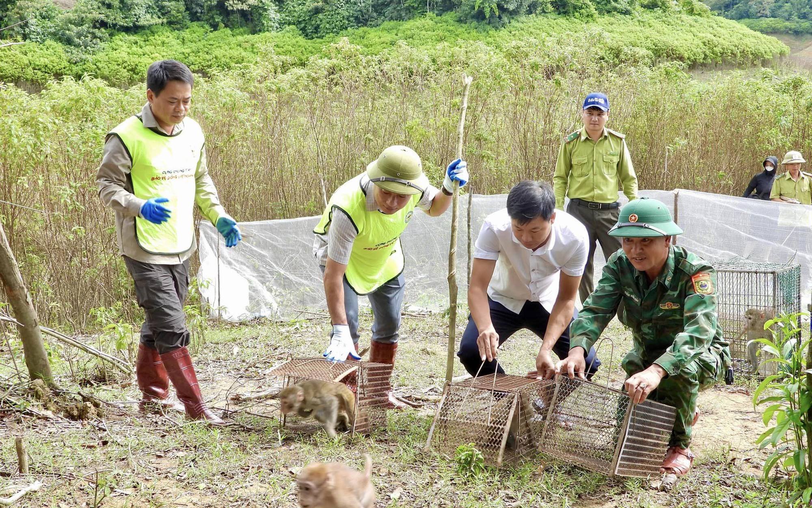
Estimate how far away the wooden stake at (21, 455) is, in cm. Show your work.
Endpoints: (19, 436), (24, 473)
True size ≈ 16.7 cm
Size in pixels = √((24 − 19)² + (473 − 436)²) = 37 px
Focal length ≈ 670 px
Distance = focal length × true size ÷ size in pixels = 670 × 16.7 ÷ 37 = 302.4 cm
